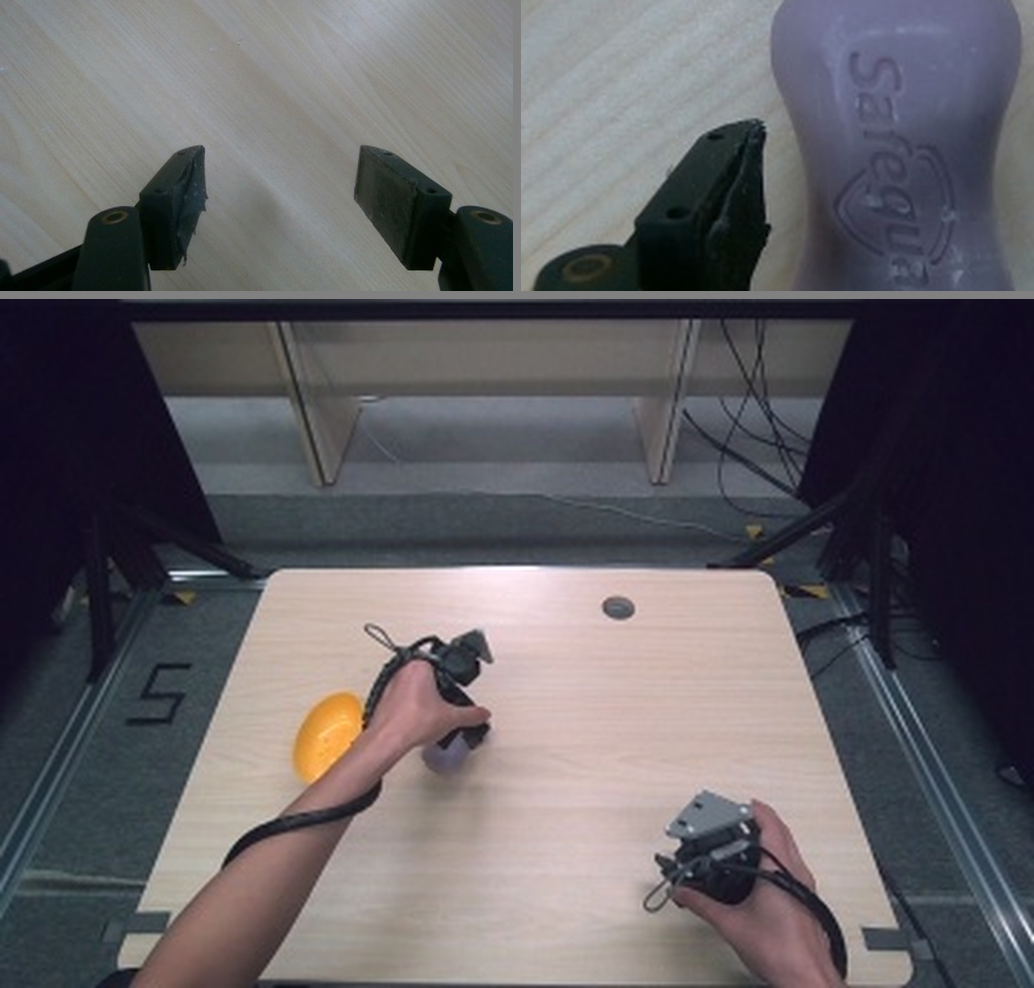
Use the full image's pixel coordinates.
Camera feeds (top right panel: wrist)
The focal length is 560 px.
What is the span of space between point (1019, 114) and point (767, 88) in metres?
0.062

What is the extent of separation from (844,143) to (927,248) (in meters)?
0.027

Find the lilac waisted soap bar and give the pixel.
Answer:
(898, 196)

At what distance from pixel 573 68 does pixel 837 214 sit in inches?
2.98

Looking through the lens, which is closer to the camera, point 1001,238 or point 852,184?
point 852,184

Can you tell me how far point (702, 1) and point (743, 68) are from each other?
1.9 centimetres

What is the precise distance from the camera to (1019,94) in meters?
0.129

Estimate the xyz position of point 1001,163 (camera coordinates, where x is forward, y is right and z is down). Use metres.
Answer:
(0.131, 0.055, 0.005)

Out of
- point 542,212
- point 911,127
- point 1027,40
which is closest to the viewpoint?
point 911,127

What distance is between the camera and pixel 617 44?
0.141 meters

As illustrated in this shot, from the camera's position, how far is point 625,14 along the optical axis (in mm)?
140

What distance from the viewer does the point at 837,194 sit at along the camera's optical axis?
111 mm

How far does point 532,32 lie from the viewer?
0.144 meters

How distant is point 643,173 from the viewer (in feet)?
0.471

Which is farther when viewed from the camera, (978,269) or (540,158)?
(540,158)

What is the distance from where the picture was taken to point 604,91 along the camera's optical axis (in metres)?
0.143

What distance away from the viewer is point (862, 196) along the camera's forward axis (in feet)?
0.359

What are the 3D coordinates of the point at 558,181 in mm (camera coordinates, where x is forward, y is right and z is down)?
(147, -52, 9)
